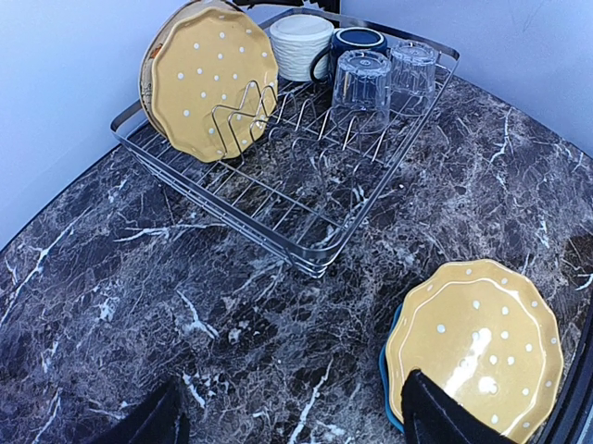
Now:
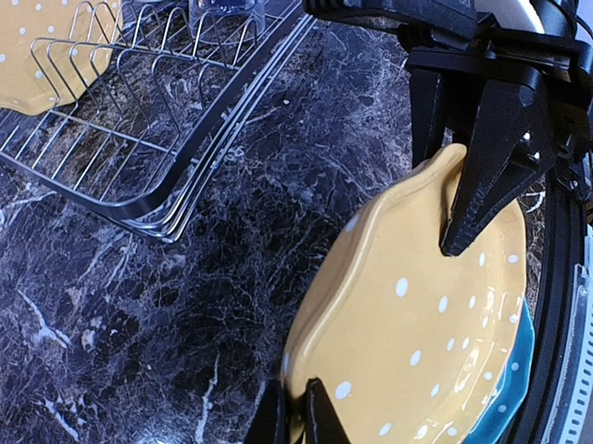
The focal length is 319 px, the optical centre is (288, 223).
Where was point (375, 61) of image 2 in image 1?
[471, 155]
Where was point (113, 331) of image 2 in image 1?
[256, 332]
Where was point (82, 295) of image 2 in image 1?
[234, 303]
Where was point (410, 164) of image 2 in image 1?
[486, 244]
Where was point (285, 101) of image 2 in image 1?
[401, 185]
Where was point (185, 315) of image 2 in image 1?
[313, 330]
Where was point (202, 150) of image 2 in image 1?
[338, 215]
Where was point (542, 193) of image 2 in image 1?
[592, 276]
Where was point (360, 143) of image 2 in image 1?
[452, 225]
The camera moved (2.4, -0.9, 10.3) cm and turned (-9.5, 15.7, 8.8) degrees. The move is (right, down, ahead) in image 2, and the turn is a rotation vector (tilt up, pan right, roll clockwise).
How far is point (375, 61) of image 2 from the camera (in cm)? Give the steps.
In image 1: (471, 155)
Lens distortion: too large to triangulate
Depth ≈ 33.7 cm
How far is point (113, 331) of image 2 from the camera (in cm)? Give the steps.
In image 1: (256, 332)
Lens distortion: too large to triangulate
Depth ≈ 19.4 cm
